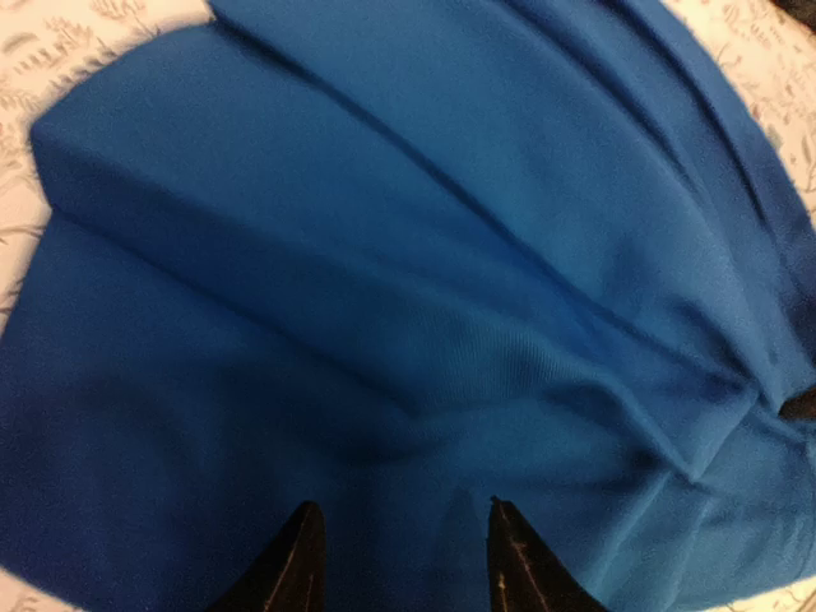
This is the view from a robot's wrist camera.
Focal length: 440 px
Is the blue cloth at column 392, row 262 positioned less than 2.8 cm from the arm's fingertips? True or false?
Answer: False
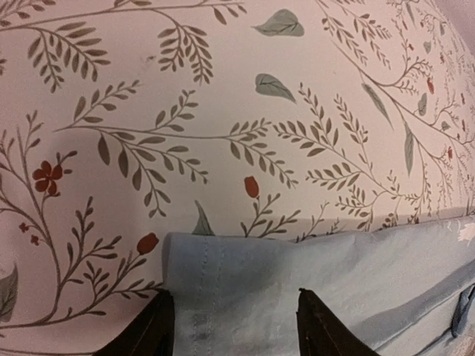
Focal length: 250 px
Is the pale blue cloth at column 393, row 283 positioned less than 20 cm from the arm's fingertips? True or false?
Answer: True
